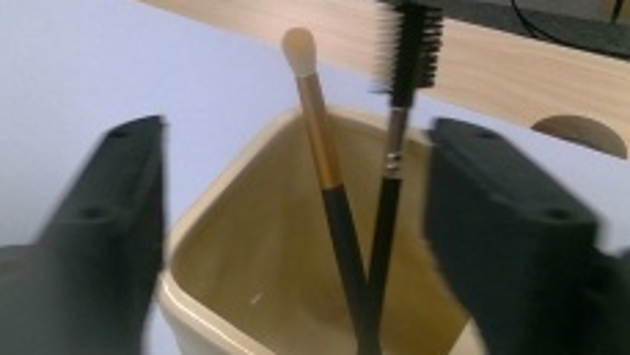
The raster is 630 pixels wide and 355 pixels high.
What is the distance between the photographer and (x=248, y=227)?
0.19 meters

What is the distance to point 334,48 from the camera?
41.6 centimetres

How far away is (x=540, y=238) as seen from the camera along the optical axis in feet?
0.24

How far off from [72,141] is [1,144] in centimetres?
4.8

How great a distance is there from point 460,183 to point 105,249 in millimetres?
49

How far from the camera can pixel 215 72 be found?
379 millimetres

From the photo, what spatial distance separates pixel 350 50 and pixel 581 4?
51.08 inches

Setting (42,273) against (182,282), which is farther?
(182,282)

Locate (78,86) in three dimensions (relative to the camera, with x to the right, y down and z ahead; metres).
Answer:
(-0.159, -0.061, 0.381)

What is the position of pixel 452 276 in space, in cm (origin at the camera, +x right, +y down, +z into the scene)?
(2.0, 1.5, 9.4)

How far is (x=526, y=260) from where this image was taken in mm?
74

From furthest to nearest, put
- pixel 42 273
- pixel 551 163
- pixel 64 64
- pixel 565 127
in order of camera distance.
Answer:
1. pixel 64 64
2. pixel 565 127
3. pixel 551 163
4. pixel 42 273

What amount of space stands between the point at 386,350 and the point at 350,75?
17.9cm

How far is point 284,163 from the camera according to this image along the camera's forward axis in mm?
191

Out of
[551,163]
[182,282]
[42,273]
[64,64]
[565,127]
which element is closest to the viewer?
[42,273]

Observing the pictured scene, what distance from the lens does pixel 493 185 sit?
0.268 ft

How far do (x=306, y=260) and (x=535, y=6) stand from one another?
1.47 metres

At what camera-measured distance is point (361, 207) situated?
206 mm

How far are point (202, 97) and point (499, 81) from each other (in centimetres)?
18.5

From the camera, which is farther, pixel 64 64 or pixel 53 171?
pixel 64 64

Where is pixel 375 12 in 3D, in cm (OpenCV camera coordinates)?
(4.4, -12.3, 44.3)

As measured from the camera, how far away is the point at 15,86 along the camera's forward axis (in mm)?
387

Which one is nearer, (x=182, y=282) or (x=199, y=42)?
(x=182, y=282)
